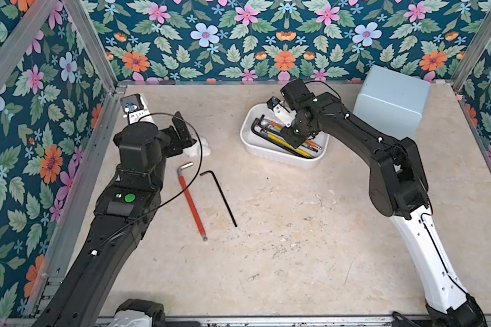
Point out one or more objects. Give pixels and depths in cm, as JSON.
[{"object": "red handled hex key", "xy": [181, 179], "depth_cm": 100.0}, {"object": "pale blue stacked box", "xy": [396, 102], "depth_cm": 95.7}]
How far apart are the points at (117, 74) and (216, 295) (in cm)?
79.9
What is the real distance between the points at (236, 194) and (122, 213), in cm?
45.9
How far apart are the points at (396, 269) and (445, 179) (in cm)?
30.2
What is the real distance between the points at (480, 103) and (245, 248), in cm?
85.7
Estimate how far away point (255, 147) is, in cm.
98.1
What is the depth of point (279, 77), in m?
1.251
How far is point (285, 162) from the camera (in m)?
1.002
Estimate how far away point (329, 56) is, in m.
1.193
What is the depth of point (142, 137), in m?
0.570
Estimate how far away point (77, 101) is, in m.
1.085
